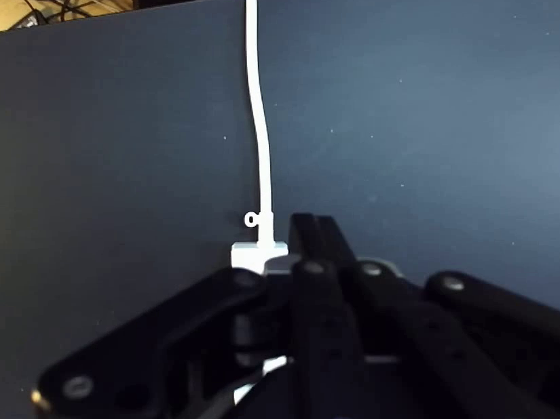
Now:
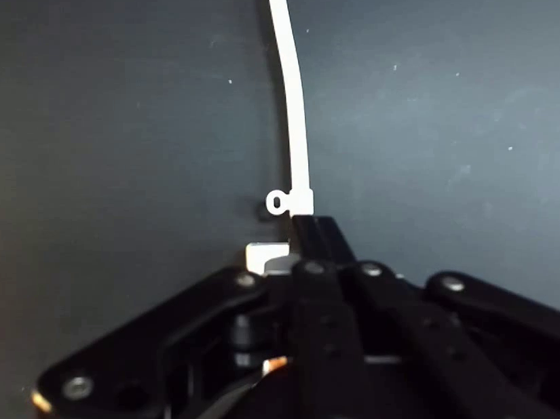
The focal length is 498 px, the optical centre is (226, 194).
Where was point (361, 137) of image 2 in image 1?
[307, 174]
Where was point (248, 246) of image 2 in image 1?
[233, 246]
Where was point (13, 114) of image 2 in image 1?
[85, 153]
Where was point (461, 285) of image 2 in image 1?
on the gripper
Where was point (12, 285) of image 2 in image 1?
[88, 260]
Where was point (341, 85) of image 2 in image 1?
[295, 139]
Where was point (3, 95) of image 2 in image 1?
[78, 140]
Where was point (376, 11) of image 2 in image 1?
[321, 90]
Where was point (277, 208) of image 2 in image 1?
[251, 223]
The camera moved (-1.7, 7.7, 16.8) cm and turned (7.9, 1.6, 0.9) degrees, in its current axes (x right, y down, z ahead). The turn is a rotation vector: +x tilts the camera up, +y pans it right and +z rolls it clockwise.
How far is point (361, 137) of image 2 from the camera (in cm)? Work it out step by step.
Same point in image 1: (307, 174)
Lens distortion: small
Without the rotation = (307, 174) rotated by (-7.9, -1.6, -0.9) degrees = (293, 242)
Disparity in y = 242 - 137 = 105 px
Pixels from centre = 242 - 194 = 48 px
Depth = (focal length × move down - pixels from centre × move ahead) / disparity = (498 × 7.7 - 48 × 16.8) / 105 = (3834.6 - 806.4) / 105 = 3028.2 / 105 = 28.8 cm
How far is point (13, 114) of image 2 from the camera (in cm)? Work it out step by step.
Same point in image 1: (85, 153)
Lens distortion: small
Without the rotation = (85, 153) rotated by (-7.9, -1.6, -0.9) degrees = (70, 224)
Disparity in y = 224 - 114 = 110 px
Pixels from centre = 224 - 194 = 30 px
Depth = (focal length × move down - pixels from centre × move ahead) / disparity = (498 × 7.7 - 30 × 16.8) / 110 = (3834.6 - 504) / 110 = 3330.6 / 110 = 30.3 cm
